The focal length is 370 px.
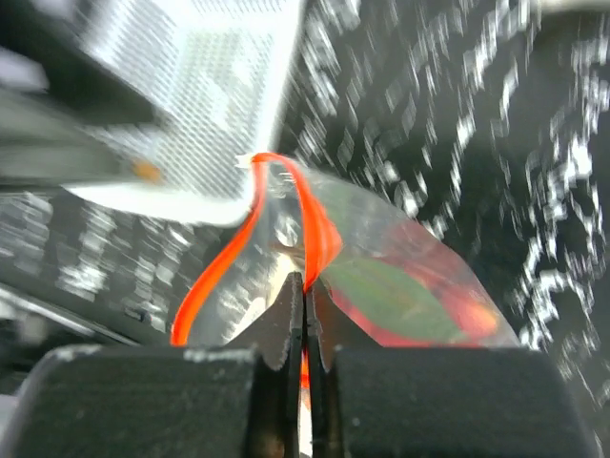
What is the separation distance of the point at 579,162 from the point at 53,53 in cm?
49.4

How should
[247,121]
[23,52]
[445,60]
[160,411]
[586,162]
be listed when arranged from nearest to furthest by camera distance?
[160,411], [23,52], [586,162], [445,60], [247,121]

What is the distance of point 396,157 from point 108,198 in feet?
1.166

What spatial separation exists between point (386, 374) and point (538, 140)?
1.575 feet

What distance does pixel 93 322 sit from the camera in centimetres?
55.1

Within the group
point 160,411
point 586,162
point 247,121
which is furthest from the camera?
point 247,121

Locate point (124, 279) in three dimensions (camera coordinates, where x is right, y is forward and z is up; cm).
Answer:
(-27.1, 54.6, -6.8)

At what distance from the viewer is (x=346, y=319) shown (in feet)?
0.319

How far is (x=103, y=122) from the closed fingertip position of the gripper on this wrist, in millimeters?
182

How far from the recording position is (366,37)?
0.499 m

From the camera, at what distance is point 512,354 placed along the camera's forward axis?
0.113ft

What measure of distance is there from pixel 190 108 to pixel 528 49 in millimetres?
453

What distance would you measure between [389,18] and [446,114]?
15.8 centimetres

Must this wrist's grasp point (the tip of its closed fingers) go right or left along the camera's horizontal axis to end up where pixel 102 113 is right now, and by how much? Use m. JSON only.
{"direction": "left", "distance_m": 0.130}

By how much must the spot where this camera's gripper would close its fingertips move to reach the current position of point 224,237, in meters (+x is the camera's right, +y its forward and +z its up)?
(-0.114, 0.363, 0.014)

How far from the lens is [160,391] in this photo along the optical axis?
3.2cm

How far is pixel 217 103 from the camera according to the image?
0.539 m

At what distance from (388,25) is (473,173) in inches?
9.07

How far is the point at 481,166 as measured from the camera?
1.437 ft

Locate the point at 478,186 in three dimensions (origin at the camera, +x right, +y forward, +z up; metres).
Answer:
(0.200, 0.436, 0.055)

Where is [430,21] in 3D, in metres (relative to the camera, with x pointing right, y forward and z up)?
(0.157, 0.479, 0.274)

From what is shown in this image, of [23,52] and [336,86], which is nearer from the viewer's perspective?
[23,52]

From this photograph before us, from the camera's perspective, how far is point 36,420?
3.0 centimetres

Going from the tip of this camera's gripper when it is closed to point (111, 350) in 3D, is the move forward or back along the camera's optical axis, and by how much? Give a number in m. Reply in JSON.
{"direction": "back", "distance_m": 0.114}

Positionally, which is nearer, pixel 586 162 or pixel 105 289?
pixel 586 162

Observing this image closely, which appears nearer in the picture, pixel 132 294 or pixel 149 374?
pixel 149 374

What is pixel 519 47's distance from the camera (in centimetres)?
44.5
